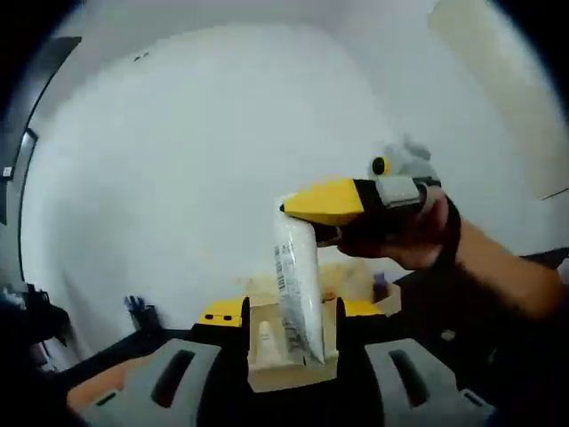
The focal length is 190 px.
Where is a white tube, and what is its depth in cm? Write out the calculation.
Pixel: (295, 239)
Opposite edges: (278, 282), (318, 279)
Span in the image = sqrt((318 - 278)**2 + (282 - 279)**2) = 40 px
True span ~ 2.2 cm
Distance from the camera = focal length * true span / span in the image = 190 * 2.2 / 40 = 10.5 cm
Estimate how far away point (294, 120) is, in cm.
64.2
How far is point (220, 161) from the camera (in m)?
0.577
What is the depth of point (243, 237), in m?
0.544
